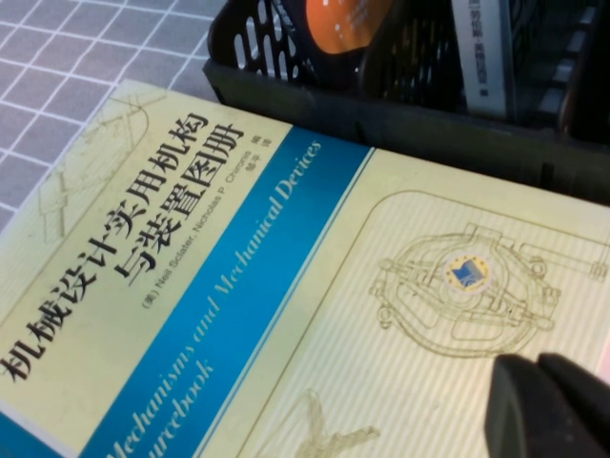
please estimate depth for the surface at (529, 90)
0.292 m
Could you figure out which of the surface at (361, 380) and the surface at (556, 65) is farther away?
the surface at (556, 65)
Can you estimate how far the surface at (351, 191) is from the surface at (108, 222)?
0.120 m
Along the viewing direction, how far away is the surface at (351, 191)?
0.259 m
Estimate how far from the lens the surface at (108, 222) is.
0.281 m
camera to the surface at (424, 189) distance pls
0.251 m
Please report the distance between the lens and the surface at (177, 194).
0.280 m
